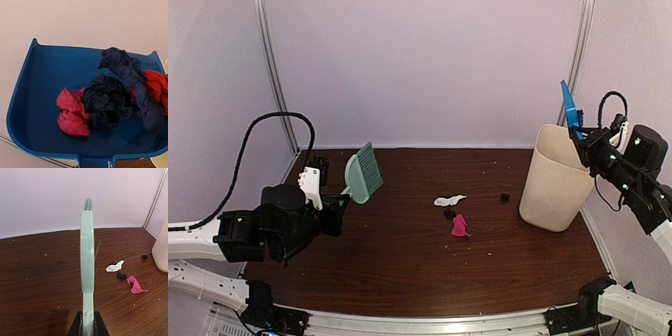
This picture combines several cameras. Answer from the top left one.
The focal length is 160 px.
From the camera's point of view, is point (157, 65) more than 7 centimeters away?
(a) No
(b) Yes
b
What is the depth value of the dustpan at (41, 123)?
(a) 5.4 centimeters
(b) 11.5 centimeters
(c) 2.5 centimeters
b
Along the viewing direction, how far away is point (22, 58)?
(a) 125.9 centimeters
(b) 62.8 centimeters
b
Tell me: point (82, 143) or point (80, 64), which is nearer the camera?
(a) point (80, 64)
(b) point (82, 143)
b
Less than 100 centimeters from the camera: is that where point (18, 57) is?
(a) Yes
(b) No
a
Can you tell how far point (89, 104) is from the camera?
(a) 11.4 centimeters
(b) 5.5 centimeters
a
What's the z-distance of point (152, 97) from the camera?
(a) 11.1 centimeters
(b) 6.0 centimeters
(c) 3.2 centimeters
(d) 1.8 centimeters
a
